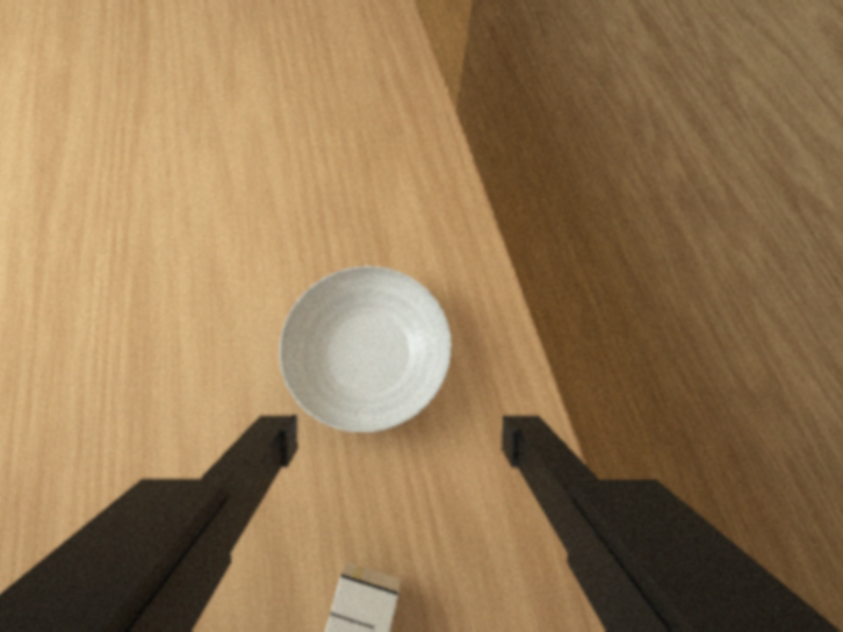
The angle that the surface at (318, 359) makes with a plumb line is 62 degrees.
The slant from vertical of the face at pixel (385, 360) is 90 degrees.
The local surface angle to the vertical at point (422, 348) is 59 degrees.
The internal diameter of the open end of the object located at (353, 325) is 4.1in.
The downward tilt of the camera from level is 70 degrees.
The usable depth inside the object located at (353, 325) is 0.9in.
